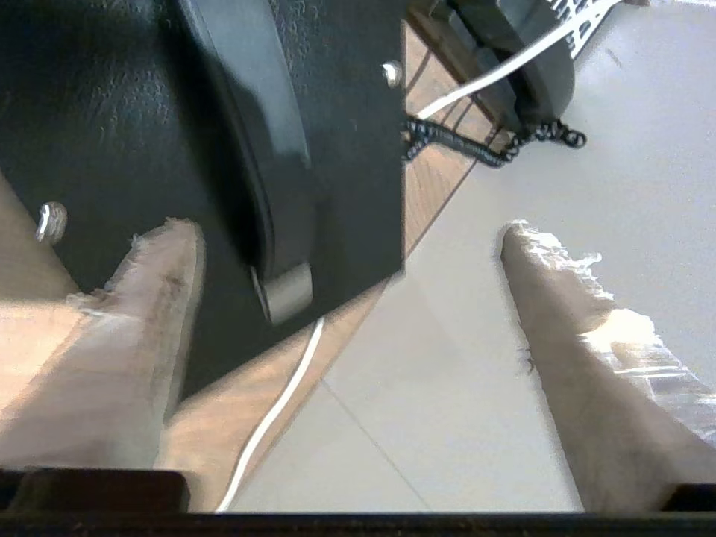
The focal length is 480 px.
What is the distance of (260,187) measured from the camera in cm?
19.3

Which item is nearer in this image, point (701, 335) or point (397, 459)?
point (701, 335)

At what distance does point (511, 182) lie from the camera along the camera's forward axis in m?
0.528

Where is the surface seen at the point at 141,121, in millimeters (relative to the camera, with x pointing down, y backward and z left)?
(-53, -167, 79)

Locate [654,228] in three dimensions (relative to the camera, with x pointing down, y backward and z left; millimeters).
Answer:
(-35, -442, -256)

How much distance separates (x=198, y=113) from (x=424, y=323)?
0.409 m

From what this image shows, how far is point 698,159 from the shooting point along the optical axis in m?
0.437

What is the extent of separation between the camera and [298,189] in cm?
21.2

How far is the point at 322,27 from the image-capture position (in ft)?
0.616

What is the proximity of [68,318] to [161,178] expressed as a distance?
0.221m

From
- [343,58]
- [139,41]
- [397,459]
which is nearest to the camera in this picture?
[139,41]

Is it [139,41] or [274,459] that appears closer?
[139,41]

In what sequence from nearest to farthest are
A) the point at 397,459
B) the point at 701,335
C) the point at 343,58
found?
1. the point at 343,58
2. the point at 701,335
3. the point at 397,459

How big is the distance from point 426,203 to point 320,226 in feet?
1.049

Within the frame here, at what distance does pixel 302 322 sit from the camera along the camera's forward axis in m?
0.284

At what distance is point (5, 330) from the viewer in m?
0.314

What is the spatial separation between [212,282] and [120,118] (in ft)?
0.288

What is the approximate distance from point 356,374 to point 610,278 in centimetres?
28.6

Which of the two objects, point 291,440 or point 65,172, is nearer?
point 65,172

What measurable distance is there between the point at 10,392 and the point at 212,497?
318 millimetres

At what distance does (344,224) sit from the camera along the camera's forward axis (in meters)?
0.262

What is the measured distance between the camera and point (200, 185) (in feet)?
0.637

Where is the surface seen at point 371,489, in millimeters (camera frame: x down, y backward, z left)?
(245, -532, -13)
